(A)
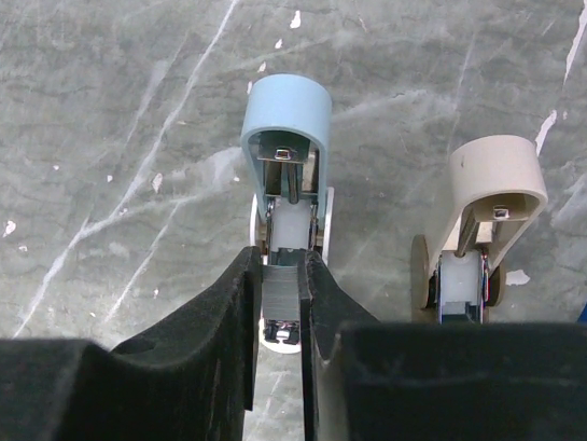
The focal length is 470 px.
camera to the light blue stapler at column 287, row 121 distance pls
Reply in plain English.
The distance between the lens and the light blue stapler at column 287, row 121 is 113 mm.
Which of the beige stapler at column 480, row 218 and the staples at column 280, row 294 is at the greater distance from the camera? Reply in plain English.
Looking at the beige stapler at column 480, row 218 and the staples at column 280, row 294, the one further back is the staples.
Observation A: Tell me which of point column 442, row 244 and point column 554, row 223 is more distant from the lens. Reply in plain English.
Given point column 442, row 244 and point column 554, row 223, the farther one from the lens is point column 554, row 223.
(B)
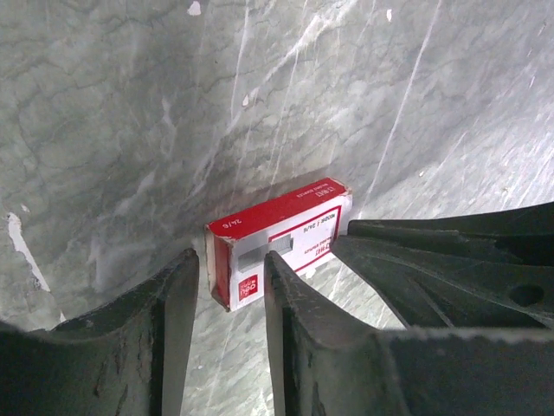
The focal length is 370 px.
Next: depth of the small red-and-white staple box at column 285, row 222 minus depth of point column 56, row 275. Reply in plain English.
The small red-and-white staple box at column 285, row 222 is more remote from the camera than point column 56, row 275 by 37 mm.
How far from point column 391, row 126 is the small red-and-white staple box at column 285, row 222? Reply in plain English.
From the small red-and-white staple box at column 285, row 222 to point column 391, row 126 it is 88 mm.
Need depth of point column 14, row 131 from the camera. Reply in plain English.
The camera sees point column 14, row 131 at a depth of 92 mm.
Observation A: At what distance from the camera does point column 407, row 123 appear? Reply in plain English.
The depth of point column 407, row 123 is 174 mm.
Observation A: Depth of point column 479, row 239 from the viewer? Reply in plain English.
As far as I can tell, point column 479, row 239 is 142 mm from the camera.
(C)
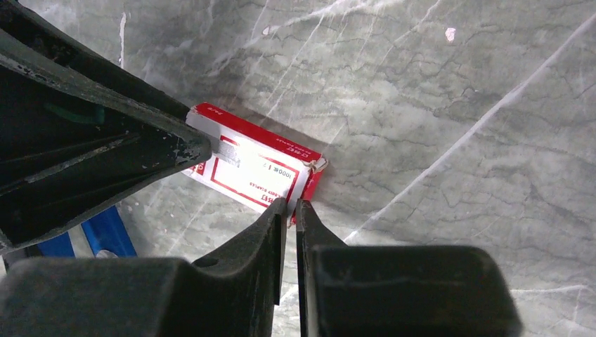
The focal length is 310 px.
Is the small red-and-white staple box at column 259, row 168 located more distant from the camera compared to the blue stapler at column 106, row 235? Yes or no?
no
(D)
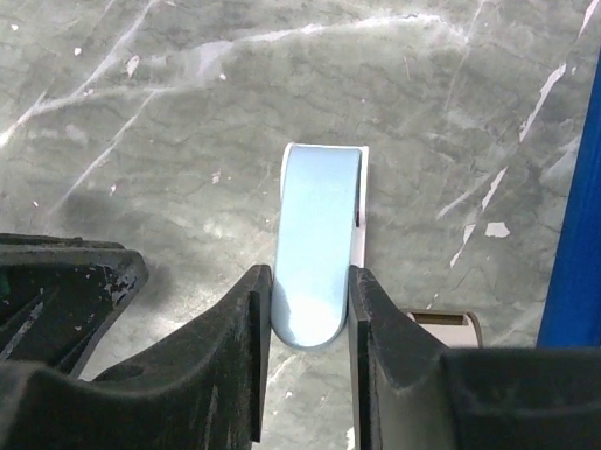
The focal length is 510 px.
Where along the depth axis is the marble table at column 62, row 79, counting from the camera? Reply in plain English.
The range from the camera to the marble table at column 62, row 79 is 185 mm.
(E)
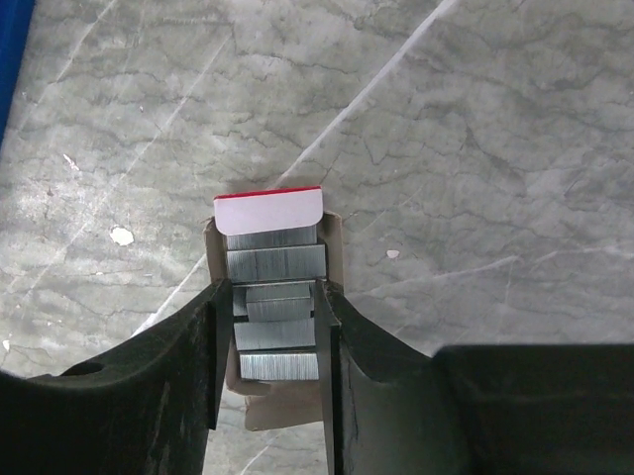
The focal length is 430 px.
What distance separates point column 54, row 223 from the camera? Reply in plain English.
In this image, the depth of point column 54, row 223 is roughly 146 mm.
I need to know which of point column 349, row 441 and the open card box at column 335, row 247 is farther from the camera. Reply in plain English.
Depth comparison of point column 349, row 441 and the open card box at column 335, row 247: the farther is the open card box at column 335, row 247.
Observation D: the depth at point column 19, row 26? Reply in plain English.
Point column 19, row 26 lies at roughly 182 mm from the camera.
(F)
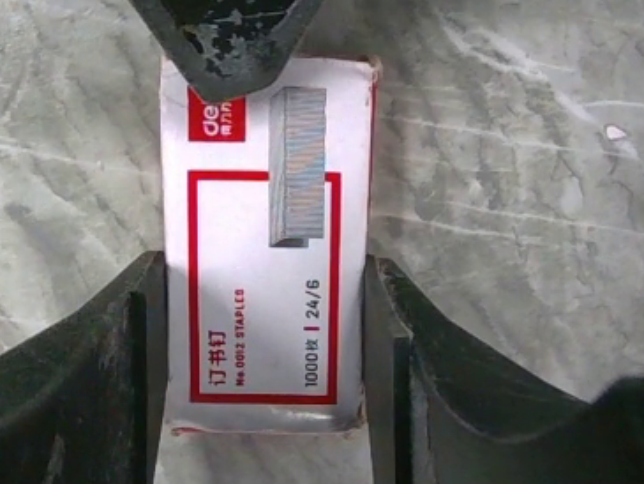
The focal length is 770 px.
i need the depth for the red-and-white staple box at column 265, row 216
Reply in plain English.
Along the camera's viewing axis, the red-and-white staple box at column 265, row 216 is 134 mm out.
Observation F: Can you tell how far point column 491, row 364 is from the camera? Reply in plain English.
Point column 491, row 364 is at a depth of 91 mm.
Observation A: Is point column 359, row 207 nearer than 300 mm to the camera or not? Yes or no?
yes
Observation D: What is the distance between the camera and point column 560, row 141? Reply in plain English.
Point column 560, row 141 sits 178 mm from the camera.
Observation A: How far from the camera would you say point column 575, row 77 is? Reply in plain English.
The depth at point column 575, row 77 is 166 mm.
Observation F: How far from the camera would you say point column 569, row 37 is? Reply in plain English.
From where the picture was taken, point column 569, row 37 is about 145 mm away.
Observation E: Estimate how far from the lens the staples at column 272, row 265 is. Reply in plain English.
The distance between the lens and the staples at column 272, row 265 is 149 mm.
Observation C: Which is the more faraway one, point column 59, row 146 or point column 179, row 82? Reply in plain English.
Ranking point column 59, row 146 and point column 179, row 82 by depth, the farther comes out as point column 179, row 82.
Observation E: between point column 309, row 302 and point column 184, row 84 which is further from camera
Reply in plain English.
Between point column 309, row 302 and point column 184, row 84, the one lying at greater depth is point column 309, row 302.
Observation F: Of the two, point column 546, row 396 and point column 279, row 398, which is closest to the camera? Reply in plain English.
Comparing how far point column 546, row 396 and point column 279, row 398 are from the camera, the nearer is point column 546, row 396.
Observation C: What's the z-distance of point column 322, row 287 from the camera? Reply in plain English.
Point column 322, row 287 sits 31 mm from the camera.
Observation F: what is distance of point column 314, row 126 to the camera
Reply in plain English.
The photo places point column 314, row 126 at a depth of 131 mm.
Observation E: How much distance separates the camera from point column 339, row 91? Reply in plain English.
Point column 339, row 91 is at a depth of 139 mm.
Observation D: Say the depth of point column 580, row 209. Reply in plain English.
Point column 580, row 209 lies at roughly 175 mm from the camera.
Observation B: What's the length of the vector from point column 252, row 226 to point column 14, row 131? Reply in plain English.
The distance separating point column 252, row 226 and point column 14, row 131 is roughly 85 mm.
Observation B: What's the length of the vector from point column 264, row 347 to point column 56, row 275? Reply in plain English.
The segment joining point column 264, row 347 and point column 56, row 275 has a length of 130 mm.
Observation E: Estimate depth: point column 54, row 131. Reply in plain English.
The distance between the lens and point column 54, row 131 is 135 mm.
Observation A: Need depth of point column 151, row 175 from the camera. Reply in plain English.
The camera is separated from point column 151, row 175 by 187 mm.
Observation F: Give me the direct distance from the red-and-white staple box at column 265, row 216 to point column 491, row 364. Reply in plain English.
In the real scene, the red-and-white staple box at column 265, row 216 and point column 491, row 364 are separated by 56 mm, point to point.
